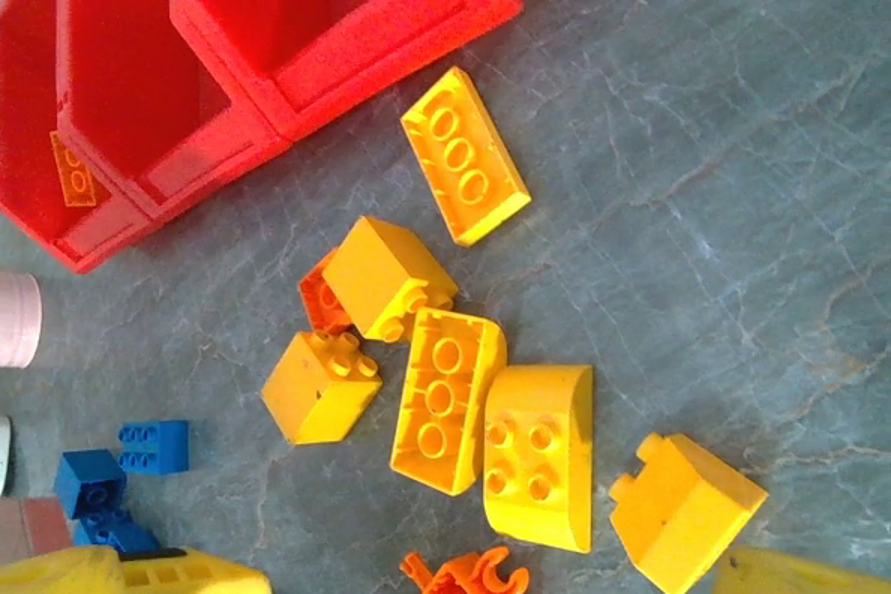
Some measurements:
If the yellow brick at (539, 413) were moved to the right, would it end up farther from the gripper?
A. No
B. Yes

B. Yes

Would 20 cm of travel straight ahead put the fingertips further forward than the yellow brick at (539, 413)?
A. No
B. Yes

B. Yes

